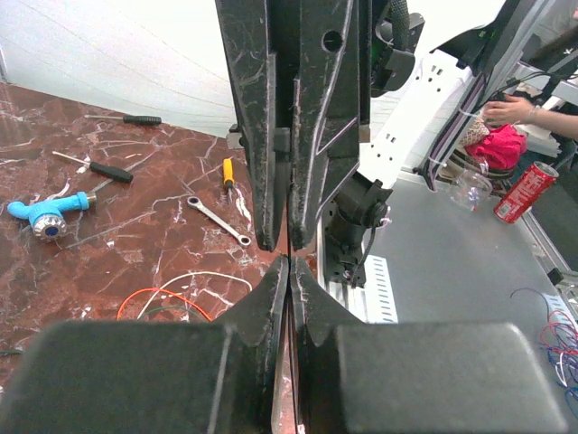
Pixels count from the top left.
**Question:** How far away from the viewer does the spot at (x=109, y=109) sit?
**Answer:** 73.9 centimetres

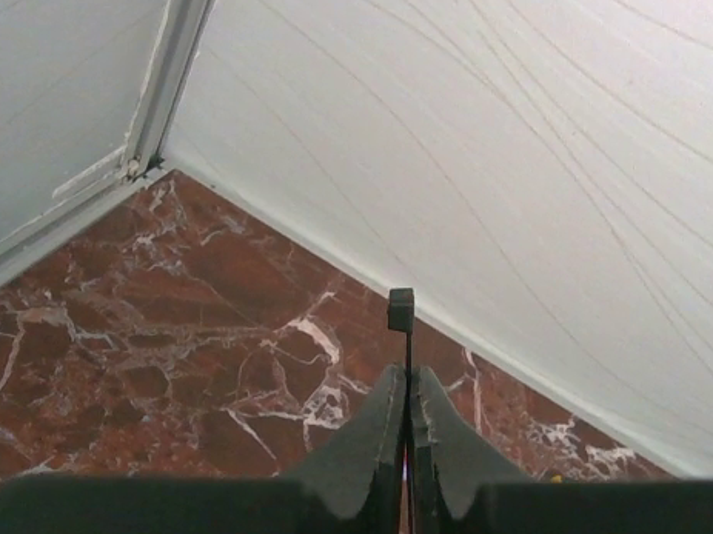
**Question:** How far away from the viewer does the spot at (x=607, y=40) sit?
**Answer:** 53.6 centimetres

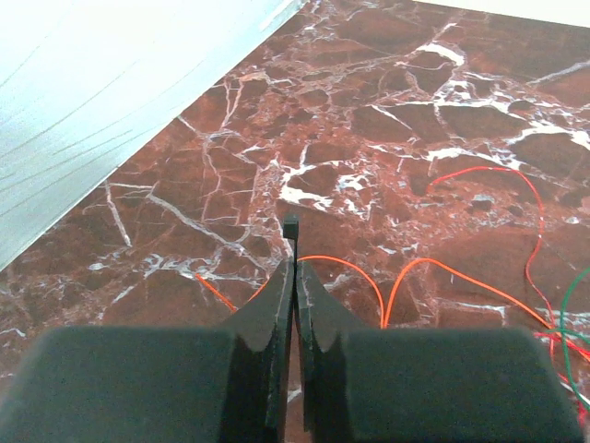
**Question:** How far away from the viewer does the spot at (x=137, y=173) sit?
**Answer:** 37.8 centimetres

